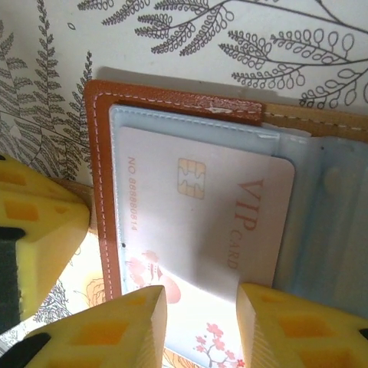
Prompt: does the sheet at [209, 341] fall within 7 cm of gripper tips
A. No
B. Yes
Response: B

